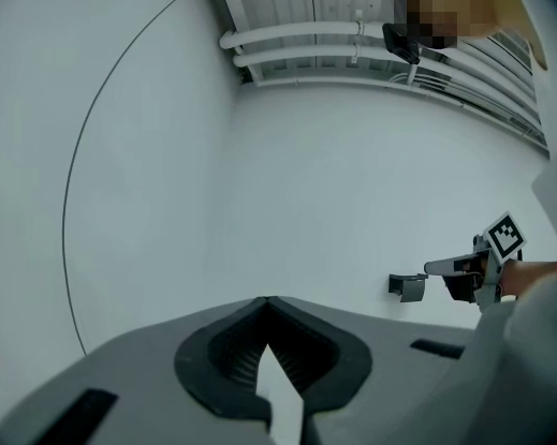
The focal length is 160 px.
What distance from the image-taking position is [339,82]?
105.1 cm

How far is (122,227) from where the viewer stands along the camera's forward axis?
1.349ft

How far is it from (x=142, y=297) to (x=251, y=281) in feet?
1.78

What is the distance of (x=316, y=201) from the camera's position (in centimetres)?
91.3

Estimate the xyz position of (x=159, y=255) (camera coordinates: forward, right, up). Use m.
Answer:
(0.582, -0.507, -0.148)

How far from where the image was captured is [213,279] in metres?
0.89

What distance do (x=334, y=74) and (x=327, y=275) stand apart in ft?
5.74

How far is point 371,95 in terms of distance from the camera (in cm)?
103.0

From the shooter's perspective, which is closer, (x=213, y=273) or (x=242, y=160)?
(x=213, y=273)

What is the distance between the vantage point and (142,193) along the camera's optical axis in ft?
1.60

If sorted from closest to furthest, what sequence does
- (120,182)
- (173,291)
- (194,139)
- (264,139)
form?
(120,182) → (173,291) → (194,139) → (264,139)

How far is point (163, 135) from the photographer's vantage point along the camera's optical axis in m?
0.55

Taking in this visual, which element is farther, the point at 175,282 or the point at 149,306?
the point at 175,282

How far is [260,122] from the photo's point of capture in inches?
43.28

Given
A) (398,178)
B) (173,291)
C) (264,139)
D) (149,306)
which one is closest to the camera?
(149,306)

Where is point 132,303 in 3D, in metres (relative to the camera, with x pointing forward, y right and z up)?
(0.429, -0.534, -0.313)

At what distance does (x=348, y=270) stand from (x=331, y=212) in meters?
0.33

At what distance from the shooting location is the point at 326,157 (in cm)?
96.1

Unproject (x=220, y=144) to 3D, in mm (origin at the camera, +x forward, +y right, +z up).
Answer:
(1052, -414, 572)

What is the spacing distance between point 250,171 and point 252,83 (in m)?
1.03

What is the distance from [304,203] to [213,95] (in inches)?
37.77

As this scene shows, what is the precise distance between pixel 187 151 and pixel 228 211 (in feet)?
1.40

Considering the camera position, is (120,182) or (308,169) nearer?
(120,182)
